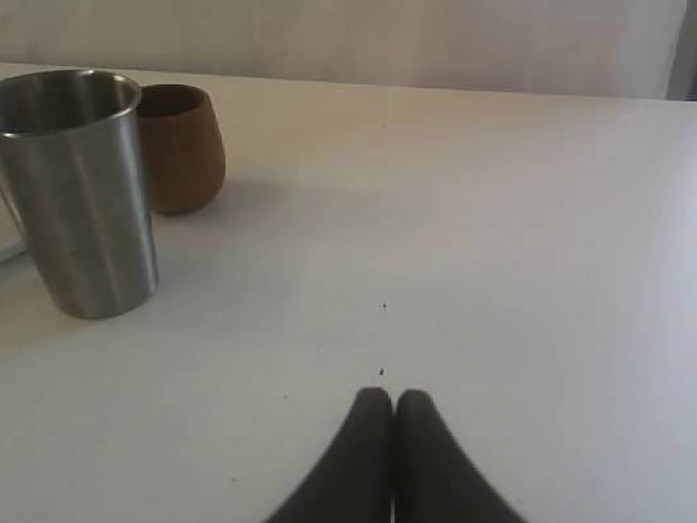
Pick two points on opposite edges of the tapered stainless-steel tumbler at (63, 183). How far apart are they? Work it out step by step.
Physical span ~ 13.4 cm
Opposite edges: (52, 71), (76, 315)
Apparent span = sqrt((76 - 52)**2 + (315 - 71)**2) = 245 px
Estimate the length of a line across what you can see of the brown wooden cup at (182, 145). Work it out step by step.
Physical span ~ 9.1 cm
Opposite edges: (175, 85), (190, 210)
Apparent span = sqrt((190 - 175)**2 + (210 - 85)**2) = 126 px
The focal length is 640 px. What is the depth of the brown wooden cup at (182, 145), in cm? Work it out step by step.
Depth = focal length * physical span / apparent span = 640 * 9.1 / 126 = 46.2 cm
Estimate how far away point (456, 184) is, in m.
0.513
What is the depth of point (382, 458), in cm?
9.1
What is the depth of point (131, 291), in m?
0.368
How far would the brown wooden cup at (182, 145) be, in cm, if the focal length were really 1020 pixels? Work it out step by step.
Depth = focal length * physical span / apparent span = 1020 * 9.1 / 126 = 73.7 cm
